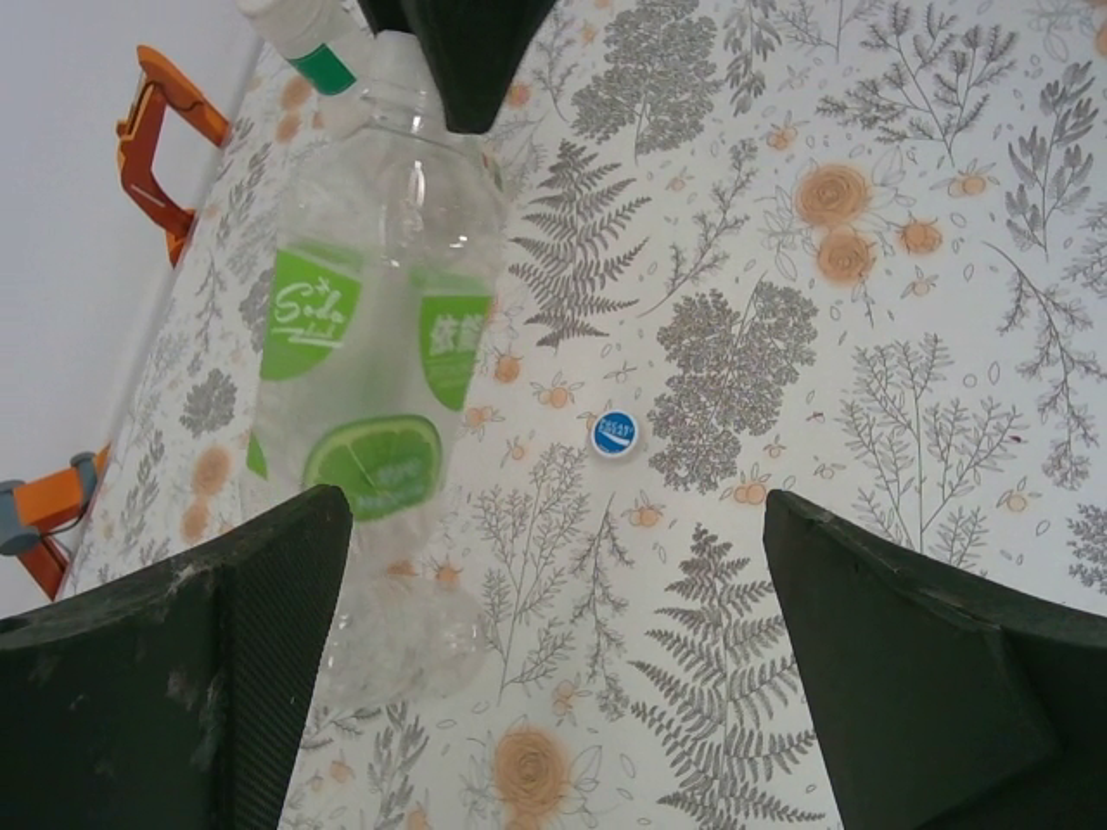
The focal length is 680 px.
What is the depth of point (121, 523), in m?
0.561
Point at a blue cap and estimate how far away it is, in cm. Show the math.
Location: (613, 433)
Opposite edges: (614, 410), (614, 459)
Apparent size = 459 - 410 = 49 px
Real size ≈ 2.8 cm
Depth = focal length · real size / apparent size = 680 · 2.8 / 49 = 38.9 cm
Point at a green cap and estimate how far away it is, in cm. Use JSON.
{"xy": [320, 66], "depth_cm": 34.7}
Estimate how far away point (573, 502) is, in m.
0.402
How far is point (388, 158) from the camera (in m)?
0.188
